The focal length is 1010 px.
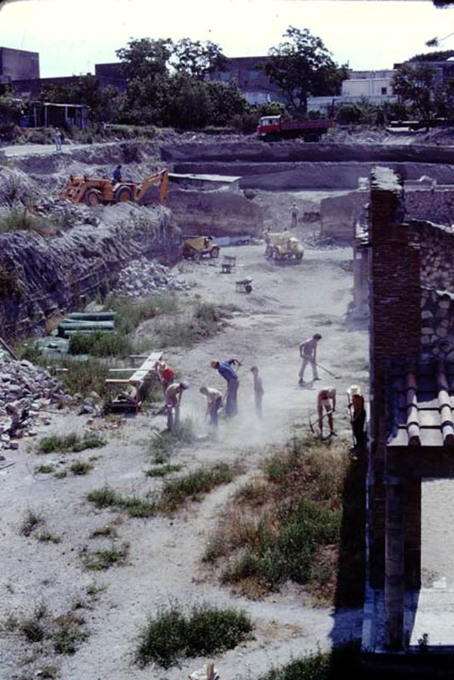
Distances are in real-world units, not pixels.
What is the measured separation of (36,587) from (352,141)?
5142cm

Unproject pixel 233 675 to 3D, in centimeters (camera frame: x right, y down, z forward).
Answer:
(7, 331, 998)

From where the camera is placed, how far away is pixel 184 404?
20.5 metres

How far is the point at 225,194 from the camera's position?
45.5 meters

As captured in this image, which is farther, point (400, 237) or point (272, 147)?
point (272, 147)

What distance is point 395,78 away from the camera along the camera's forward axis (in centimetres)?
7125

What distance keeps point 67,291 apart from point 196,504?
15.5 meters

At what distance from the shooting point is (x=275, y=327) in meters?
28.3

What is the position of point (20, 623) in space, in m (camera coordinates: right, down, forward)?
(-2.35, 3.22, 11.50)

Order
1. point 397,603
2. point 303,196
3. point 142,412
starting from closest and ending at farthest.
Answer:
point 397,603, point 142,412, point 303,196

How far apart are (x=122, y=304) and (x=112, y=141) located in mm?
28487

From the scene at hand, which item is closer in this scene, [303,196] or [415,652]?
[415,652]

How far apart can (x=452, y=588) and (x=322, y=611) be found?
1488mm

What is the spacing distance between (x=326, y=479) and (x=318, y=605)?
3.56 metres

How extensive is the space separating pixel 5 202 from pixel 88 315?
883 centimetres

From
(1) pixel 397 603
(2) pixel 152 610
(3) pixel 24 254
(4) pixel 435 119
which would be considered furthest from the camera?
(4) pixel 435 119

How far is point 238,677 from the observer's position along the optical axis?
9961 mm

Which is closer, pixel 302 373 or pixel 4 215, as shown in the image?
pixel 302 373

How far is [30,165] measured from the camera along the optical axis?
43938 mm

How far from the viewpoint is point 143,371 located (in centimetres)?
2155

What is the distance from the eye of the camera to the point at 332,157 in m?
59.3

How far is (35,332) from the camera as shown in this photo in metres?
26.4

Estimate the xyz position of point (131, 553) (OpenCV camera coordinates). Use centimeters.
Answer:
(-126, 283, 1345)
